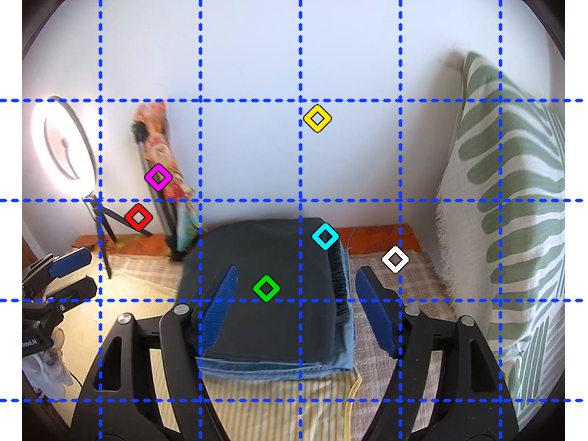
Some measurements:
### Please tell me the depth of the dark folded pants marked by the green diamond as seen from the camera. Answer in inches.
10.4in

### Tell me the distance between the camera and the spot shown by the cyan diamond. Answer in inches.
12.1in

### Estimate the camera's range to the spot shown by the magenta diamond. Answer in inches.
12.1in

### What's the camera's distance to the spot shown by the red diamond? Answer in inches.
17.1in

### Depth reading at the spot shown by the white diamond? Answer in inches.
15.4in

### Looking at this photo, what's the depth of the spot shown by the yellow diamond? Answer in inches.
12.6in

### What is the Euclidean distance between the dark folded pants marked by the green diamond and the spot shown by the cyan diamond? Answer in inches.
4.4in

